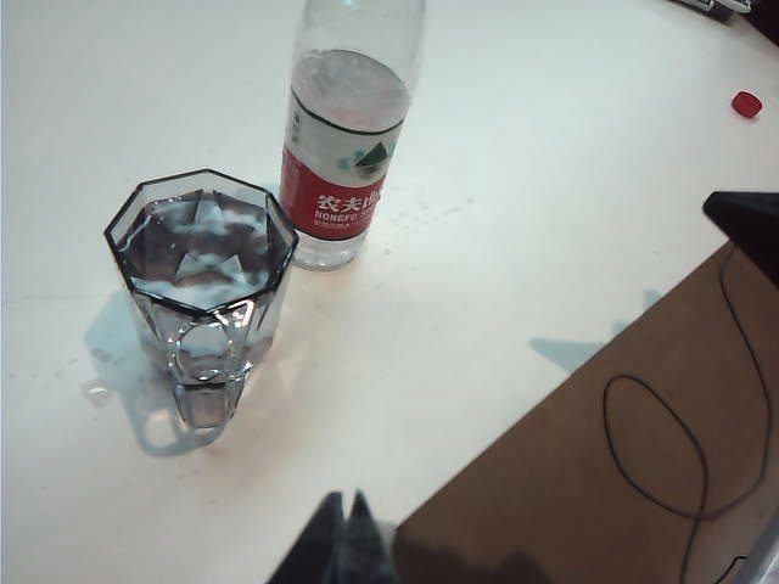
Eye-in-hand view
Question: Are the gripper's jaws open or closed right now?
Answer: The gripper looks open, with its dark tips well apart.

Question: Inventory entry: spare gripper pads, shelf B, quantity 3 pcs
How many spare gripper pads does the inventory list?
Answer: 3 pcs

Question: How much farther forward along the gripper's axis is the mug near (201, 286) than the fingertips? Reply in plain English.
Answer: The mug near (201, 286) lies ahead of the gripper tips, along the gripper axis, by 0.153 metres.

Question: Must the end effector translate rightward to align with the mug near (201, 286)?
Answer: No.

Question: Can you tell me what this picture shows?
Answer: A clear faceted cup of water and a plastic bottle with a red and white label stand on a white table, with a brown surface and a thin dark cord at the lower right and dark gripper tips at the edges.

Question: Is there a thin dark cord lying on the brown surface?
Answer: Yes, there is.

